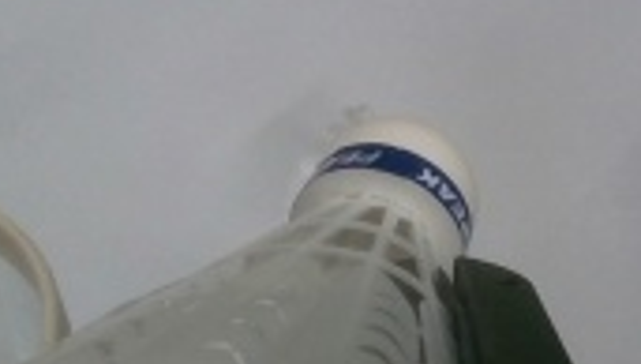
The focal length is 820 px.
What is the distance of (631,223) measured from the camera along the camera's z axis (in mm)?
439

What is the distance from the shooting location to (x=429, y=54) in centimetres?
45.6

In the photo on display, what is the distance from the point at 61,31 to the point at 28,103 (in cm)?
4.2

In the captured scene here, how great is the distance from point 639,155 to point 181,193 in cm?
26.1

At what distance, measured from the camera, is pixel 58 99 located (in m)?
0.386

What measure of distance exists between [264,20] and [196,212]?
0.117m

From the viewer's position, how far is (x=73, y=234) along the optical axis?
14.08 inches

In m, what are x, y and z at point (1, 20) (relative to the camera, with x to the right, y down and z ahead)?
(-0.148, -0.074, 0.396)

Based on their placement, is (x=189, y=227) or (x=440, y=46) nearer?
(x=189, y=227)

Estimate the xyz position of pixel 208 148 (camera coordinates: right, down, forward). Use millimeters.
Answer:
(-53, -15, 394)

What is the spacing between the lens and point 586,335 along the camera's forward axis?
400 mm

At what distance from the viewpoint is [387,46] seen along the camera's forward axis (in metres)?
0.452

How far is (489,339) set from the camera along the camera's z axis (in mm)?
88

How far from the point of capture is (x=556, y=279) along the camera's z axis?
41.0 centimetres
